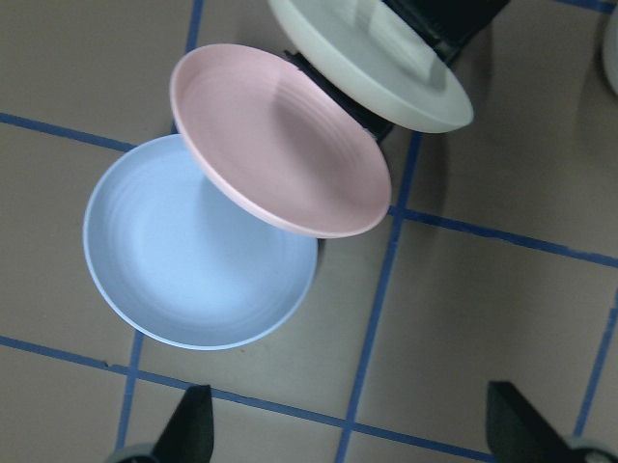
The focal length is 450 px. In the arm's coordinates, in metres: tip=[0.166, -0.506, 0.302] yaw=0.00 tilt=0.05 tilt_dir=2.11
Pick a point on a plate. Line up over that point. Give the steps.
Plate: at (200, 275)
Spot straight below the gripper: (333, 265)
Offset right in the image ≈ -0.129 m
Offset up in the image ≈ 0.000 m
Image right, in the arm's axes = (cos(yaw), sin(yaw)) = (cos(0.00), sin(0.00)) = (1.000, 0.000)
Image up, in the arm's axes = (-sin(yaw), cos(yaw)) = (0.000, 1.000)
Move = offset right × image right + offset up × image up = -0.129 × (1.000, 0.000) + 0.000 × (0.000, 1.000) = (-0.129, 0.000) m
New position = tip + move = (0.166, -0.506) + (-0.129, 0.000) = (0.037, -0.506) m
Distance to move = √((-0.129)² + 0.000²) = 0.129 m
Already lined up (within 0.02 m)? 0.129 ≥ 0.02, so no
